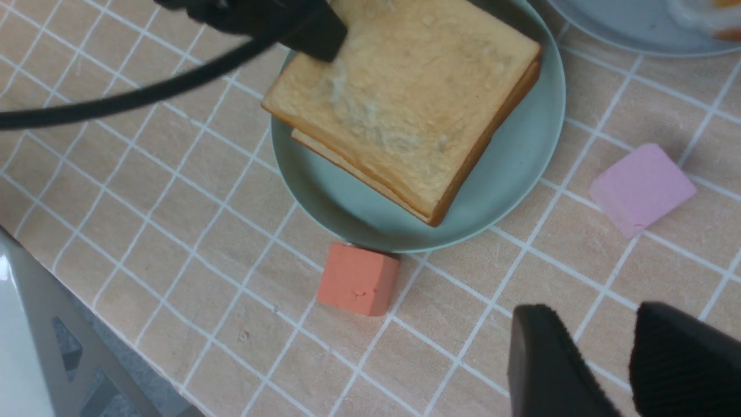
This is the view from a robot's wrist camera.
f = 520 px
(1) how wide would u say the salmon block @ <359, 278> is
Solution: roughly 4.3 centimetres
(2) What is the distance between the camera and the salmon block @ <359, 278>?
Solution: The salmon block @ <359, 278> sits about 30.0 centimetres away.
